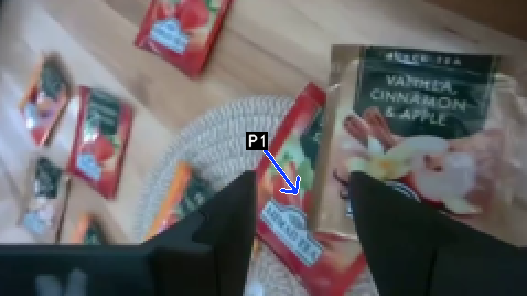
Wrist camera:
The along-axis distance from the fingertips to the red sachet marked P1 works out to 21 mm.
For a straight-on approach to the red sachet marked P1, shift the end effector 1 mm to the left and 18 mm down.
